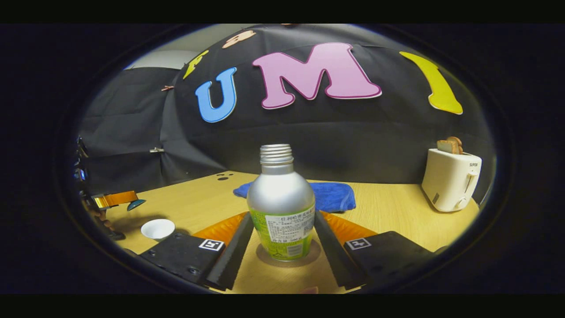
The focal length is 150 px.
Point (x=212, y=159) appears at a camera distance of 66.9 centimeters.
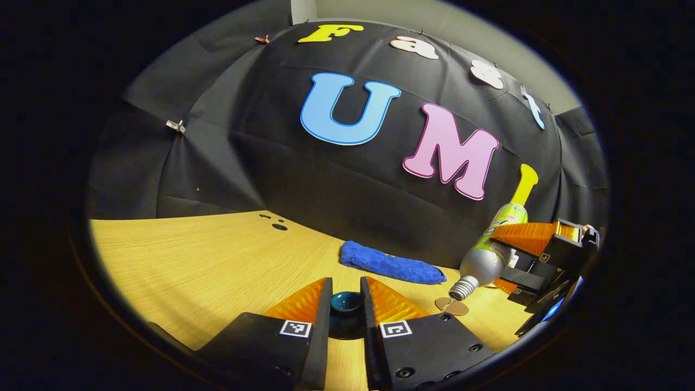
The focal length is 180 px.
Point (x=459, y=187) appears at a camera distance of 52.7 centimeters.
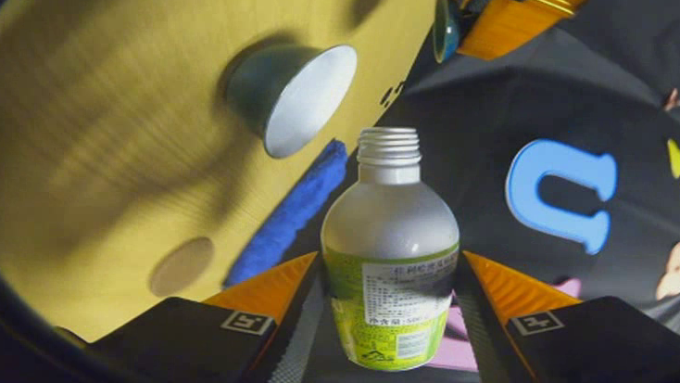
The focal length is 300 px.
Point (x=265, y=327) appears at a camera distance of 8.3 centimeters.
